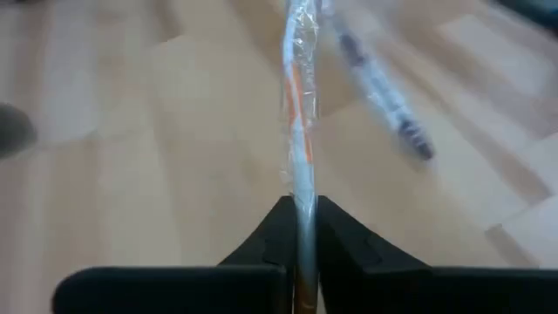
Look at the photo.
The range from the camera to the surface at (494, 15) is 21 cm.
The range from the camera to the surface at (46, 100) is 23 cm.
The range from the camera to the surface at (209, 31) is 25 cm.
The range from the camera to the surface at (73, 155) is 19 cm.
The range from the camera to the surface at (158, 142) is 19 cm.
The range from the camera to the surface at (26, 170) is 19 cm.
